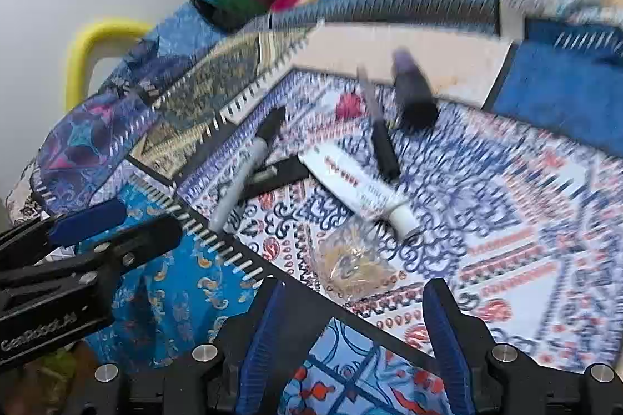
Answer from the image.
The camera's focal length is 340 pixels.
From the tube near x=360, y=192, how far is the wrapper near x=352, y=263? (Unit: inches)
1.7 inches
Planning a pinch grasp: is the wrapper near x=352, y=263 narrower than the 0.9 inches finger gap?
No
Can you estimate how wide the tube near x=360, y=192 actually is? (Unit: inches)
1.0 inches
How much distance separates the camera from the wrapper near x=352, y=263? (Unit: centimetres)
18.7 centimetres
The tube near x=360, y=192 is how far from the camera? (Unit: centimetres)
20.4 centimetres
